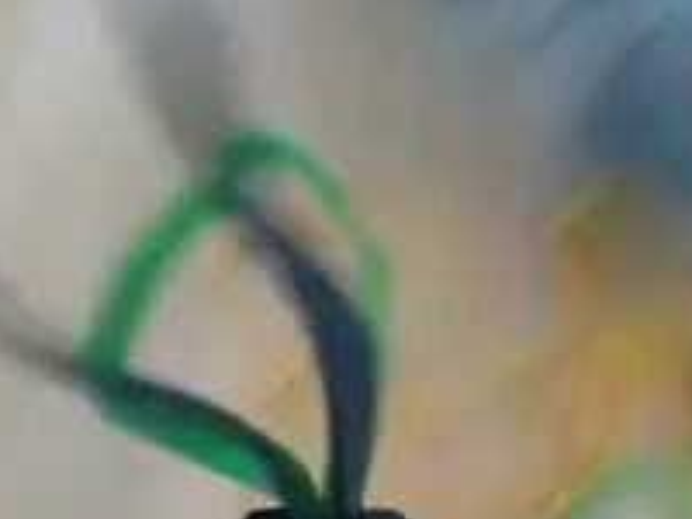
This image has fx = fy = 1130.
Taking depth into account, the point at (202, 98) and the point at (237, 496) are 0.082 metres apart.
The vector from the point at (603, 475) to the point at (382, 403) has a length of 0.045 metres.
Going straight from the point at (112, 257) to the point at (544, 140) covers 0.096 metres.
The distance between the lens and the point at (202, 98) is 0.231 metres.
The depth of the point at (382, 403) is 0.212 metres.
